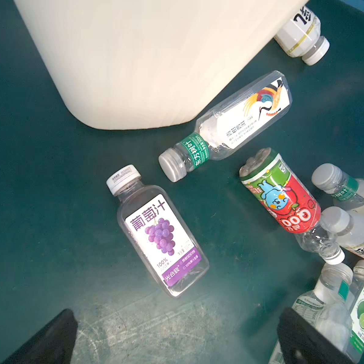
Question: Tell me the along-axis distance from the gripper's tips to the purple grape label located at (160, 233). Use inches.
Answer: Still 5.2 inches.

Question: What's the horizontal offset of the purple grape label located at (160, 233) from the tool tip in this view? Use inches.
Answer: My estimate is 0.8 inches left.

